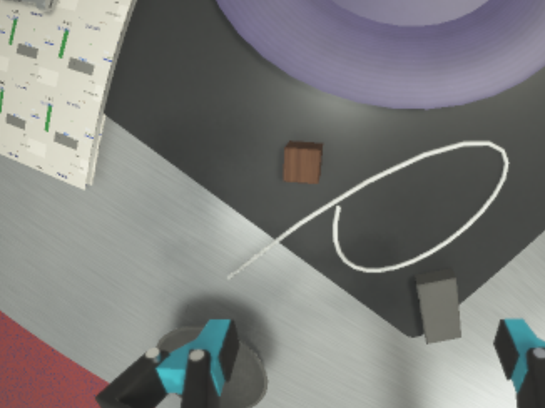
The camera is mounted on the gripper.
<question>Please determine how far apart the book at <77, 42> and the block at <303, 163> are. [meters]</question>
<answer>Approximately 0.17 m.</answer>
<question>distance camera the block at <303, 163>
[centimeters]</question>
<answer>Looks like 23 cm.</answer>
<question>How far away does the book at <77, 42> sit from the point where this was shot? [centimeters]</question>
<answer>Somewhere near 24 cm.</answer>
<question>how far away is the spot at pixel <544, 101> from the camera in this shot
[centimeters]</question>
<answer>It's roughly 20 cm from the lens.</answer>
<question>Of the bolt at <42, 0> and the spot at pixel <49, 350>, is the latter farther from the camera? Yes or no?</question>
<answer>yes</answer>
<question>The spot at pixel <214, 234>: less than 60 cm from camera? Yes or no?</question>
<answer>yes</answer>
